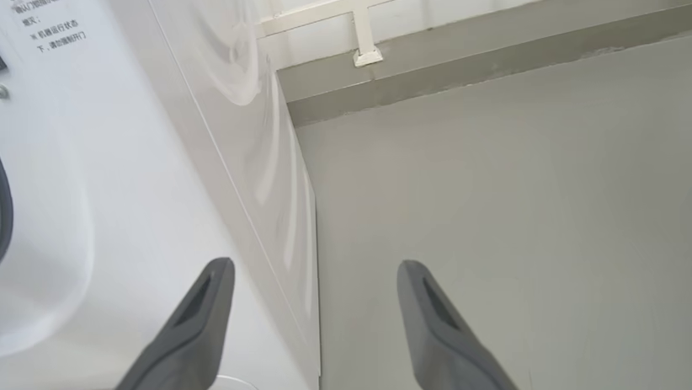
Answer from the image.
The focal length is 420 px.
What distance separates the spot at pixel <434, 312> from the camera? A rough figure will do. about 9 centimeters
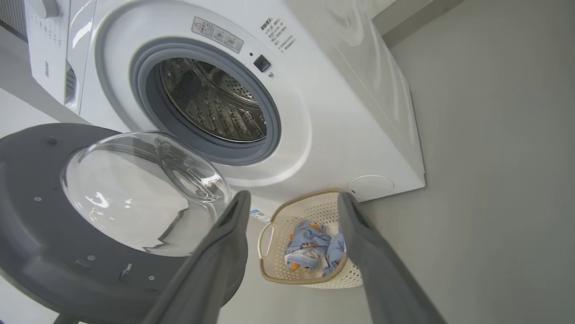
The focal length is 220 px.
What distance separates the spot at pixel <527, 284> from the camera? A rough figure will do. about 32 centimeters
